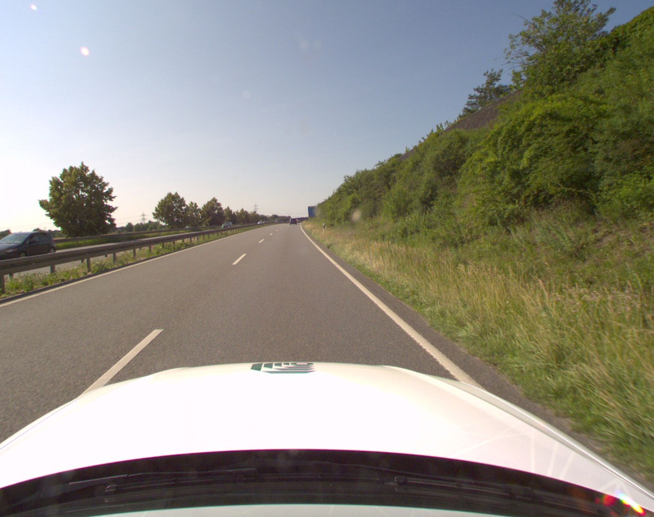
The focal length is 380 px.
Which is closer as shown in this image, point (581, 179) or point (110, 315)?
point (110, 315)

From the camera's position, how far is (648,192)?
27.3 ft

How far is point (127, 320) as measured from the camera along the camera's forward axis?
5.70m

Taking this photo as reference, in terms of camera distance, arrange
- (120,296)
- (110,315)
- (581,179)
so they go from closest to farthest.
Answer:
(110,315), (120,296), (581,179)

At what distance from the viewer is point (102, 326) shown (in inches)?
210

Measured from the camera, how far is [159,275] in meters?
10.6

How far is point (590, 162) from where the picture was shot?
32.1ft

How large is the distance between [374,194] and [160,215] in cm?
4580

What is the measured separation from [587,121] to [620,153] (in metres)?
1.96

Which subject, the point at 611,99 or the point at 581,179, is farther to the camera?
the point at 611,99

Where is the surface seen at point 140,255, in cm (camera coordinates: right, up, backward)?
(-899, 13, -1733)

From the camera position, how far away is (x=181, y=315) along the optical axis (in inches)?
239

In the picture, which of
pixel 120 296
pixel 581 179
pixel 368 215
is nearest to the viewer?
pixel 120 296

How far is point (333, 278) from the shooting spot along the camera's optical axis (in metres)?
9.94

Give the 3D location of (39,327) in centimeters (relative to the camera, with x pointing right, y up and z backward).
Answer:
(-427, -102, -526)

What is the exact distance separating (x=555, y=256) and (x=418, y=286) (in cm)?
364

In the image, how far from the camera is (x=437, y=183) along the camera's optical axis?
1966cm

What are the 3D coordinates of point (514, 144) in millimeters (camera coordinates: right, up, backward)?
(5469, 3405, -11938)

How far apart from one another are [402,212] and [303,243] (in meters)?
6.21

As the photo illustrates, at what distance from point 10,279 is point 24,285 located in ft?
3.40

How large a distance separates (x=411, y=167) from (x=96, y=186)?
106 feet

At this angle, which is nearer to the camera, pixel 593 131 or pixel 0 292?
pixel 0 292

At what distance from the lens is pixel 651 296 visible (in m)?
6.81
